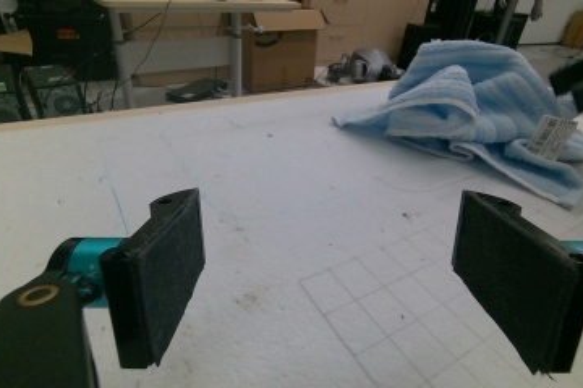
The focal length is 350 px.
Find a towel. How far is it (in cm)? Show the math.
Location: (467, 104)
Endpoints: (462, 161), (502, 47)
Span in pixels = sqrt((502 - 462)**2 + (161 - 47)**2) = 121 px
Actual span ~ 11.0 cm
Depth = focal length * actual span / span in pixels = 350 * 11.0 / 121 = 31.8 cm
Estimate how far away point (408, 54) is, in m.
2.772
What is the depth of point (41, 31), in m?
1.875
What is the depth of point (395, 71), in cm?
244.3
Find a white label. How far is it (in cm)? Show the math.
Location: (556, 130)
Endpoints: (538, 128), (564, 143)
Span in pixels = sqrt((564 - 538)**2 + (143 - 128)**2) = 30 px
Actual span ~ 2.6 cm
Depth = focal length * actual span / span in pixels = 350 * 2.6 / 30 = 30.3 cm
